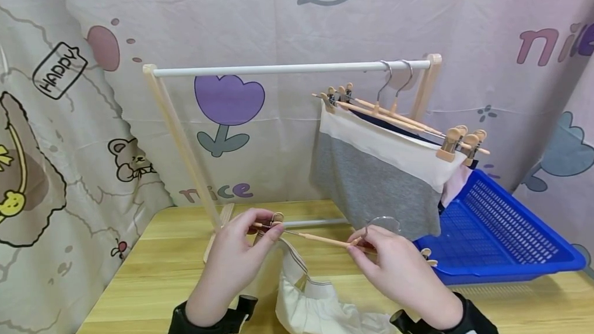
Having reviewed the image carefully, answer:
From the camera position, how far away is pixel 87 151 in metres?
0.57

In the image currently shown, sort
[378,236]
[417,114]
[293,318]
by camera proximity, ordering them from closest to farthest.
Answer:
[378,236] < [293,318] < [417,114]

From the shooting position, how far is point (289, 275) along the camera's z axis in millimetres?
389

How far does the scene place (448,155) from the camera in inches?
14.38

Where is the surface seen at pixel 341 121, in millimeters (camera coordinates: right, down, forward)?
(86, -97, 514)

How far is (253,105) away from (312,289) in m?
0.43

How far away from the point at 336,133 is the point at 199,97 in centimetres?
29.7

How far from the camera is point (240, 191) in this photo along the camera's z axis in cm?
76.4

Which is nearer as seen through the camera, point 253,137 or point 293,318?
point 293,318

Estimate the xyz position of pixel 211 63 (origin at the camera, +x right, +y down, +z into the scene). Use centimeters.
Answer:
(-16.7, -22.5, 52.7)

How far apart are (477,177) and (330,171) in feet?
1.35

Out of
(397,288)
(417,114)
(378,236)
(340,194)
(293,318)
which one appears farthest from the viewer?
(340,194)

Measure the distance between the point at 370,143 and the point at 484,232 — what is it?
0.42 metres

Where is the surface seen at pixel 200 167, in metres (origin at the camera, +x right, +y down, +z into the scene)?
(-0.247, 0.002, 0.685)

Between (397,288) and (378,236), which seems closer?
(397,288)

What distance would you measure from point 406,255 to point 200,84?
0.50m

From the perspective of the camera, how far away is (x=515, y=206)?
57.9cm

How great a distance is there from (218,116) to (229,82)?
88 mm

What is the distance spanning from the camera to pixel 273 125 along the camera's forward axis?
0.62 m

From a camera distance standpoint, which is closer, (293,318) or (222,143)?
(293,318)

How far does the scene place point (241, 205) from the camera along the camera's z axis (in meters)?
0.79

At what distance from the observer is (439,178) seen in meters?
0.38

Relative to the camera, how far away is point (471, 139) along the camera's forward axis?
342mm
